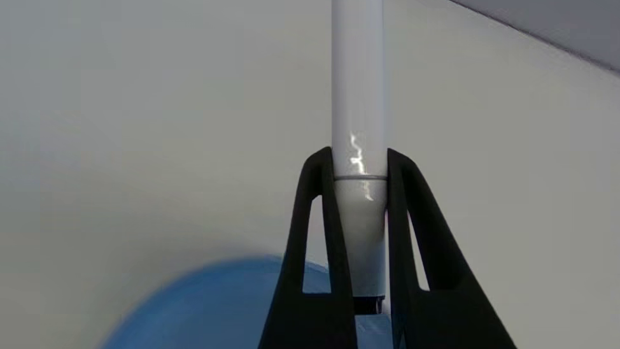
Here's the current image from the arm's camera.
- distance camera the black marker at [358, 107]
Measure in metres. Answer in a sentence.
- The camera sees the black marker at [358, 107] at a depth of 0.113 m.
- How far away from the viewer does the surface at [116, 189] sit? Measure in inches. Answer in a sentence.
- The range from the camera to the surface at [116, 189] is 10.9 in.
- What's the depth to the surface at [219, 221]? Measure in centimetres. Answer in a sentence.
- The distance from the camera to the surface at [219, 221] is 27.3 cm.
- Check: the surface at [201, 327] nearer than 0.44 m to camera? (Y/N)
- Y.
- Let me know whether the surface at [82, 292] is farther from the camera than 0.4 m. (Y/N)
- N.
